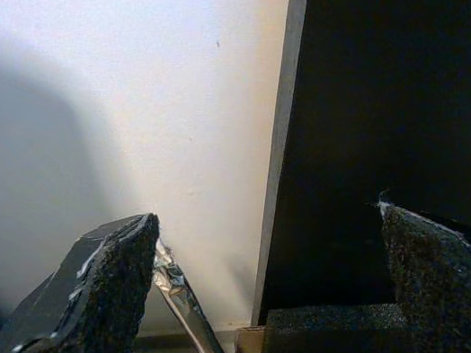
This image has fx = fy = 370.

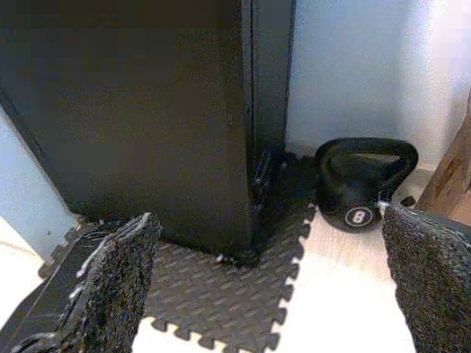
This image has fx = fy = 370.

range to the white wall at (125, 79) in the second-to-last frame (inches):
13.5
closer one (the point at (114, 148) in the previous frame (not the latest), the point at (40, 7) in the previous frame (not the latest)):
point at (40, 7) in the previous frame (not the latest)
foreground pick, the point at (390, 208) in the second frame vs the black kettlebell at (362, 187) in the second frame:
point at (390, 208) in the second frame
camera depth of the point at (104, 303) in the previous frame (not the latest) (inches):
2.8
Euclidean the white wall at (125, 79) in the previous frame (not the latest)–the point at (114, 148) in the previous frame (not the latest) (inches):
3.5
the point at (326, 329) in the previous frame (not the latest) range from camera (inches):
12.7
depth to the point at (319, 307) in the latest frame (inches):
32.5
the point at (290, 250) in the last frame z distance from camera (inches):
35.5
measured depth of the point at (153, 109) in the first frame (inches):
14.6
